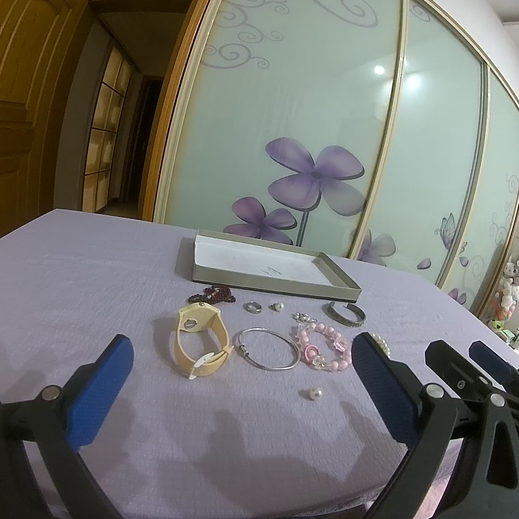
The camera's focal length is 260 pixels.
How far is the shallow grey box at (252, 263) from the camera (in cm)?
50.8
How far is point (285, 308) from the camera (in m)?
0.376
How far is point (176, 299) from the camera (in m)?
0.327
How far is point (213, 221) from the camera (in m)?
0.961
